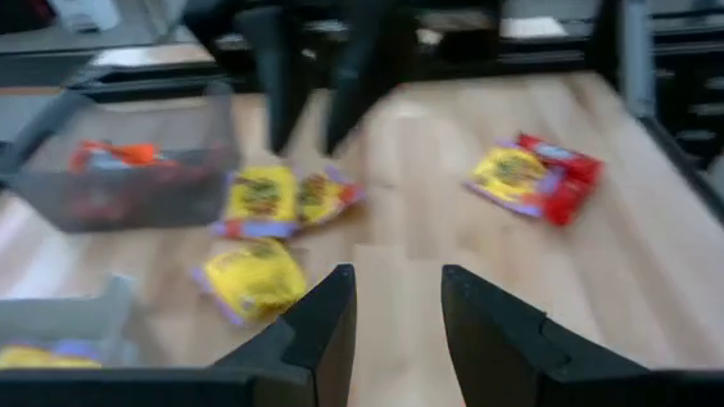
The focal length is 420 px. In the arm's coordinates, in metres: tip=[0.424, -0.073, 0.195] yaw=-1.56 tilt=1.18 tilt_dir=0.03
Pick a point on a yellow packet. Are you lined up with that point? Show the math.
Yellow packet: at (250, 276)
Spot straight below the gripper: below the image
Offset right in the image ≈ -0.108 m
Offset up in the image ≈ 0.142 m
Image right, in the arm's axes = (cos(yaw), sin(yaw)) = (cos(-1.56), sin(-1.56)) = (0.011, -1.000)
Image up, in the arm's axes = (-sin(yaw), cos(yaw)) = (1.000, 0.011)
Move = offset right × image right + offset up × image up = -0.108 × (0.011, -1.000) + 0.142 × (1.000, 0.011) = (0.141, 0.110) m
Target = tip + move = (0.424, -0.073) + (0.141, 0.110) = (0.565, 0.037) m
Distance to move = √(0.141² + 0.110²) = 0.179 m
Lined up (within 0.02 m)? 0.179 ≥ 0.02, so no
